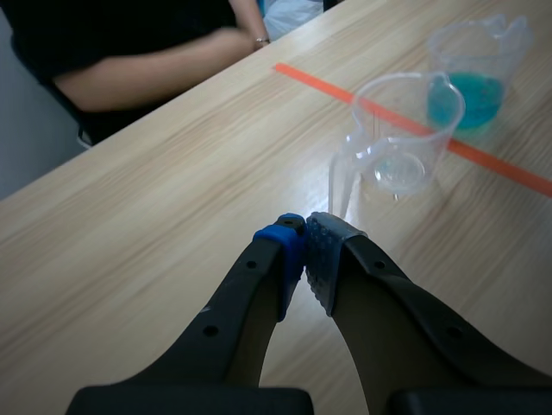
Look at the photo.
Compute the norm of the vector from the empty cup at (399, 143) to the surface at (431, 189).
98 mm
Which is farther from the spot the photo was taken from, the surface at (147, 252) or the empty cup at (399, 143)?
the surface at (147, 252)
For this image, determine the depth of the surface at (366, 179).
363 mm
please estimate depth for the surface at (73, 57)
543 mm
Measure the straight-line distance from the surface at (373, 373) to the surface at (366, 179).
306 mm
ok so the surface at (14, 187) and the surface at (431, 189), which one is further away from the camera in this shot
the surface at (14, 187)
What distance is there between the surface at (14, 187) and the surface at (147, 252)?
472 mm
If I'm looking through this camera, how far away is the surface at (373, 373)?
75 mm
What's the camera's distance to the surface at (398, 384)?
65 mm
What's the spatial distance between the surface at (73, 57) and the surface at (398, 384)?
662 mm
